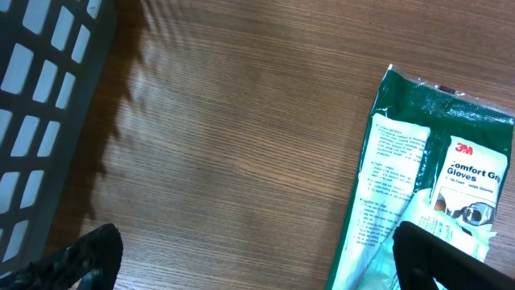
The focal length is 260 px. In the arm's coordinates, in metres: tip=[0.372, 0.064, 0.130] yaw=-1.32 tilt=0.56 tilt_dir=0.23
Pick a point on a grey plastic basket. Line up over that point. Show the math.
Grey plastic basket: pixel (56, 31)
Where the gripper would land: (254, 198)
Offset right in the image ≈ -0.127 m
Offset up in the image ≈ 0.111 m
Image right, in the arm's axes = (cos(yaw), sin(yaw)) = (cos(-1.32), sin(-1.32)) = (0.248, -0.969)
Image up, in the arm's axes = (-sin(yaw), cos(yaw)) = (0.969, 0.248)
Move = offset right × image right + offset up × image up = -0.127 × (0.248, -0.969) + 0.111 × (0.969, 0.248) = (0.076, 0.151) m
New position = tip + move = (0.372, 0.064) + (0.076, 0.151) = (0.448, 0.215) m
Distance to move = √(0.076² + 0.151²) = 0.169 m
Lined up already (within 0.02 m)? 0.169 ≥ 0.02, so no
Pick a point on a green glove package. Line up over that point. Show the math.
Green glove package: pixel (437, 149)
Where the gripper would land: (254, 198)
Offset right in the image ≈ 0.164 m
Offset up in the image ≈ 0.046 m
Image right, in the arm's axes = (cos(yaw), sin(yaw)) = (cos(-1.32), sin(-1.32)) = (0.248, -0.969)
Image up, in the arm's axes = (-sin(yaw), cos(yaw)) = (0.969, 0.248)
Move = offset right × image right + offset up × image up = 0.164 × (0.248, -0.969) + 0.046 × (0.969, 0.248) = (0.085, -0.148) m
New position = tip + move = (0.372, 0.064) + (0.085, -0.148) = (0.457, -0.084) m
Distance to move = √(0.085² + (-0.148)²) = 0.171 m
Lined up already (within 0.02 m)? 0.171 ≥ 0.02, so no
